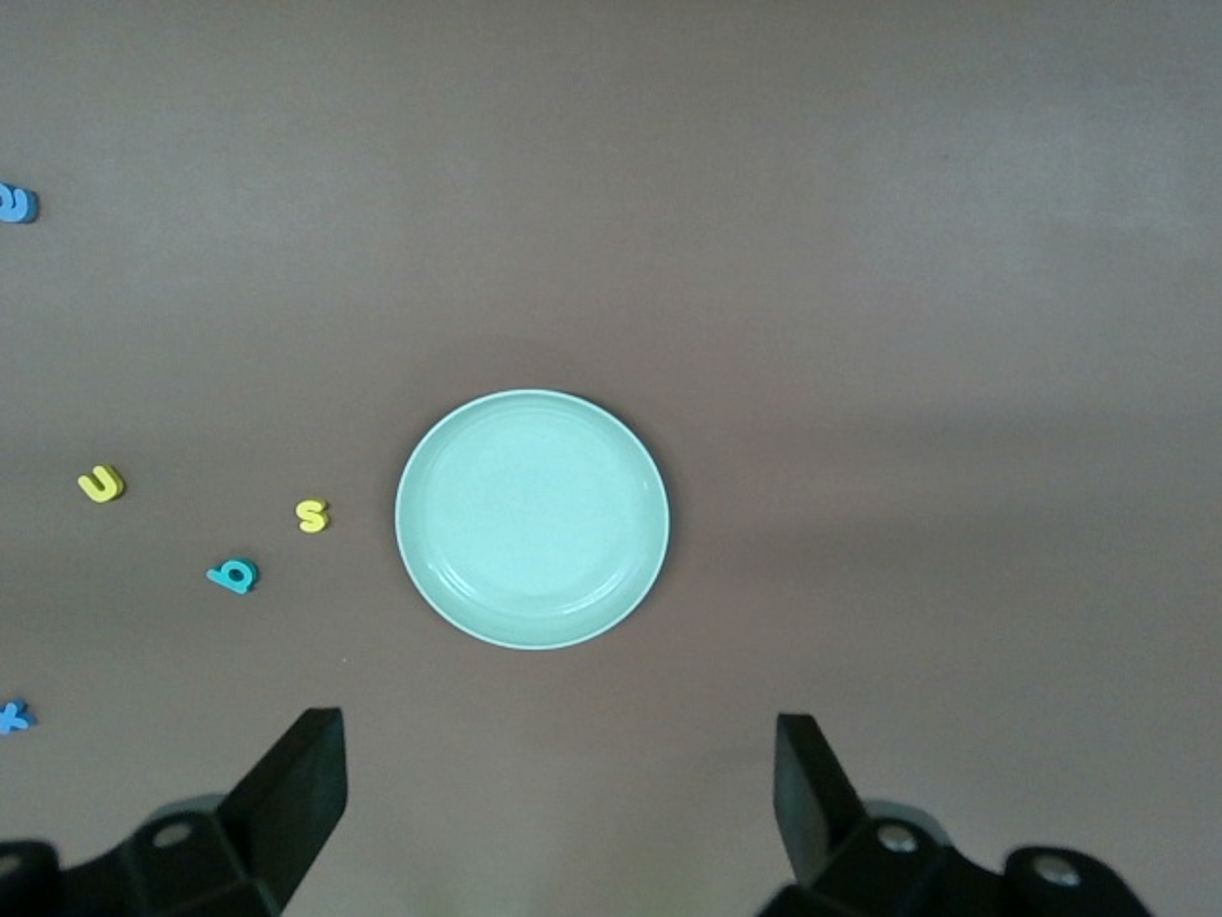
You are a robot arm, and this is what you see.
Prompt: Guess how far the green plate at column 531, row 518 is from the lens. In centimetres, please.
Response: Approximately 55.5 cm.

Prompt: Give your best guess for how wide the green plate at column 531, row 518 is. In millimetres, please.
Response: Looks like 198 mm.

